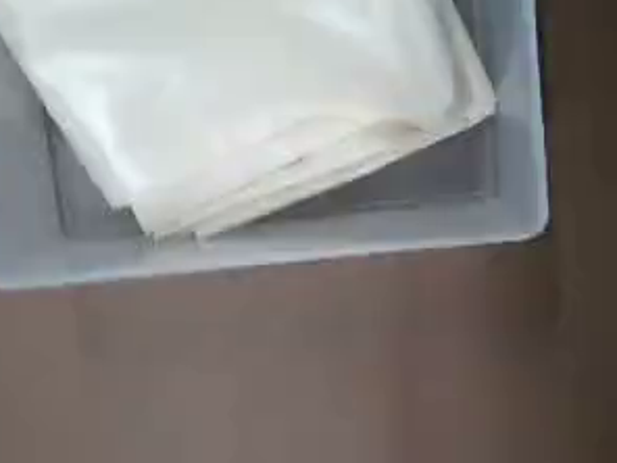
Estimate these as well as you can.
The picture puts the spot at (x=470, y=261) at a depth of 54.3 centimetres.
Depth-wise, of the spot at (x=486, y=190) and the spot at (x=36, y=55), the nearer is the spot at (x=36, y=55).
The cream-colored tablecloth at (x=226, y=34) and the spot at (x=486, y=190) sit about 20.5 centimetres from each other.
